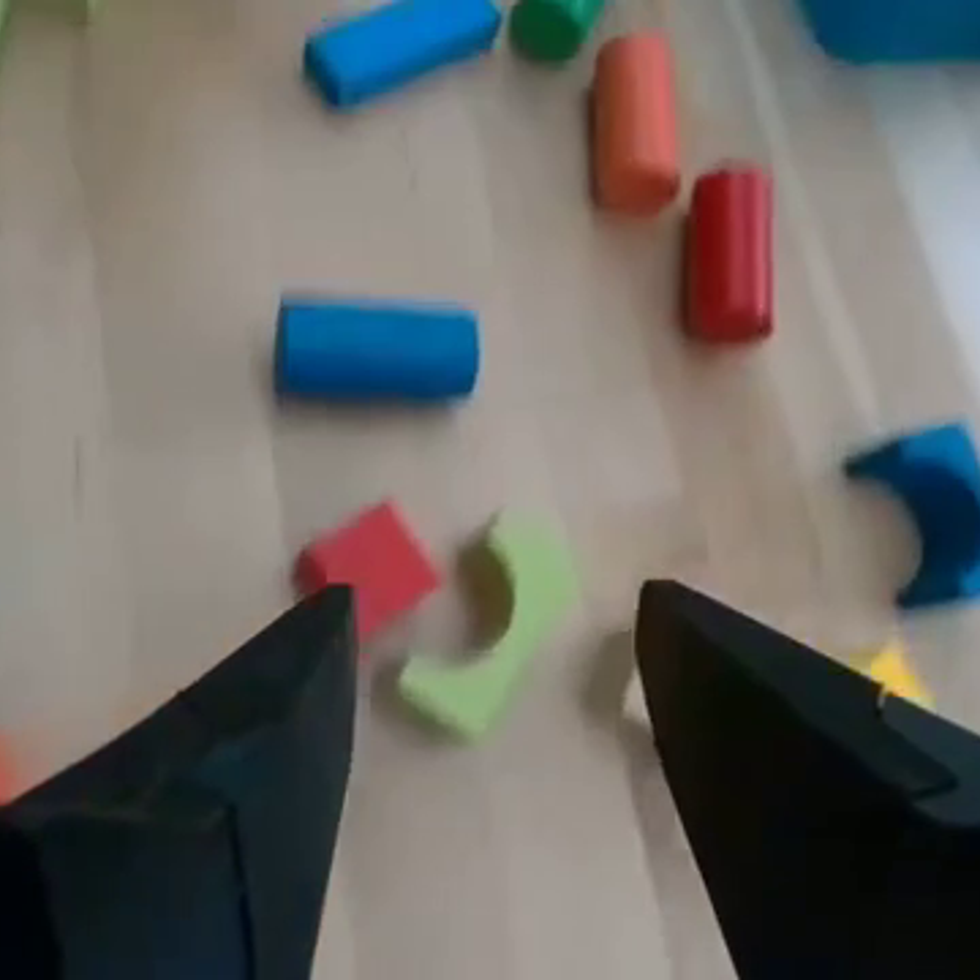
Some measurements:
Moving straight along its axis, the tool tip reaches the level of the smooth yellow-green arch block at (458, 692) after 11.4cm.
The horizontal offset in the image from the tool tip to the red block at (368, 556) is 2.4cm left.
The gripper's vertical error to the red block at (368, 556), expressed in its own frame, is 5.0cm down.
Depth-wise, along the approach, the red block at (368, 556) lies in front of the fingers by 13.2cm.
